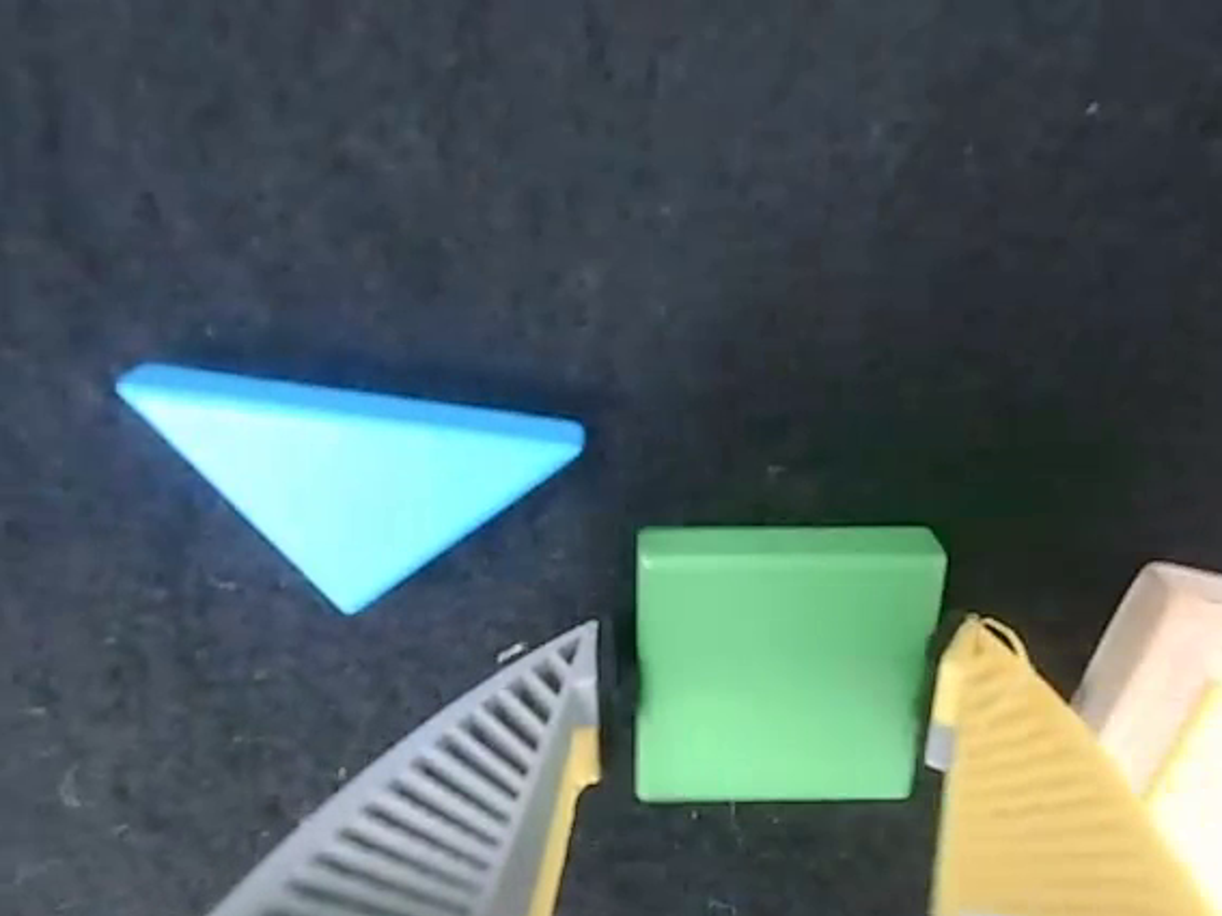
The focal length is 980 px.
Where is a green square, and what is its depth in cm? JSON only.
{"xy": [785, 664], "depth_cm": 11.2}
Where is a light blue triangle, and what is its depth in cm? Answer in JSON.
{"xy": [350, 464], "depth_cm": 10.0}
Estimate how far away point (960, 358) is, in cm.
10.3
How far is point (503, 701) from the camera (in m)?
0.11
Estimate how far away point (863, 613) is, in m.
0.11
